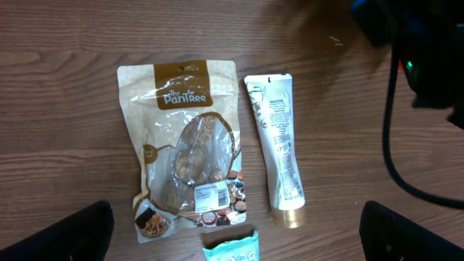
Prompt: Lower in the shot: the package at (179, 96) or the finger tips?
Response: The finger tips are lower in the shot.

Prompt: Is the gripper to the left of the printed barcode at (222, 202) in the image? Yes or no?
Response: No.

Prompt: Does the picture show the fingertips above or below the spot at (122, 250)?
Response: The fingertips appear above the spot at (122, 250) in the picture.

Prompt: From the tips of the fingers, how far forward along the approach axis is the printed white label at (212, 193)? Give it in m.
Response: 0.175m along the approach axis.

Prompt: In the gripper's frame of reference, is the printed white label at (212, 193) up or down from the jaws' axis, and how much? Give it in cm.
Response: Go 14.1cm down.

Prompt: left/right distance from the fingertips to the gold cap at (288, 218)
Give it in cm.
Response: 7.4cm right, approximately.

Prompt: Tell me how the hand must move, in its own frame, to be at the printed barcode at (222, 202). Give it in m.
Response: Go 0.014m left, 0.156m down and 0.174m forward.

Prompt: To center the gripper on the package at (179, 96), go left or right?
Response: Easy: left.

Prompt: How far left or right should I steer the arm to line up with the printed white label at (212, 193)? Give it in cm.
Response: Something like 2.8cm left.

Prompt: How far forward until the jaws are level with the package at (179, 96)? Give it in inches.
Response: Around 8.4in forward.

